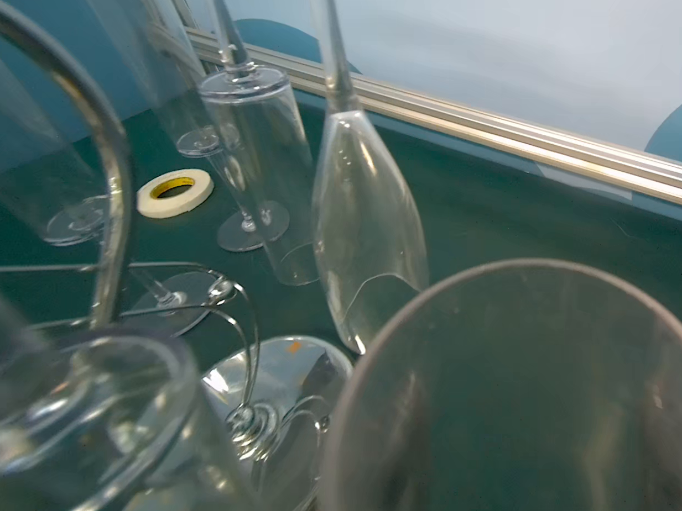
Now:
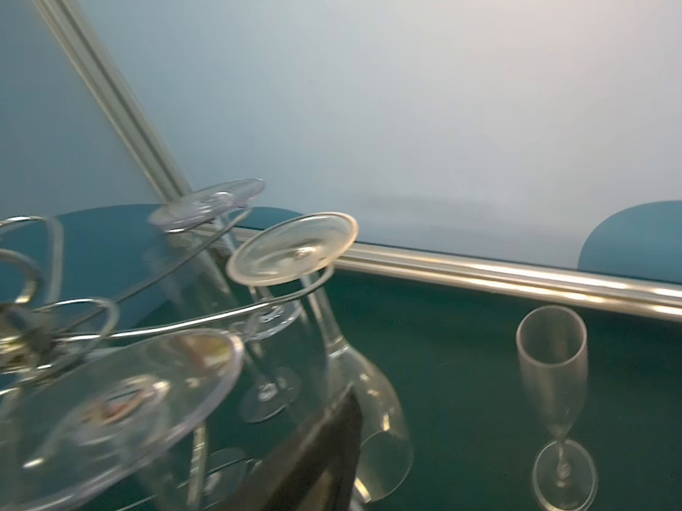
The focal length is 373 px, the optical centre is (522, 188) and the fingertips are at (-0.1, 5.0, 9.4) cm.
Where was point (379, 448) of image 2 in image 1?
[384, 297]
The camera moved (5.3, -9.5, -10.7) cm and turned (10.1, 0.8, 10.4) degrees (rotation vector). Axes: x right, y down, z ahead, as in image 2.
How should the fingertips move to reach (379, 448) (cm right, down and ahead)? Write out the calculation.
Match in image 1: (384, 297)
Lens distortion: small, but non-square pixels can throw off triangulation
Estimated depth ≈ 28.0 cm
Right of the camera ≈ -10.8 cm
Down from the camera ≈ 18.4 cm
Offset = (right, down, depth) − fingertips = (-10.8, 18.4, 28.0) − (-0.1, 5.0, 9.4) = (-10.7, 13.4, 18.6) cm
Between the fingers? no
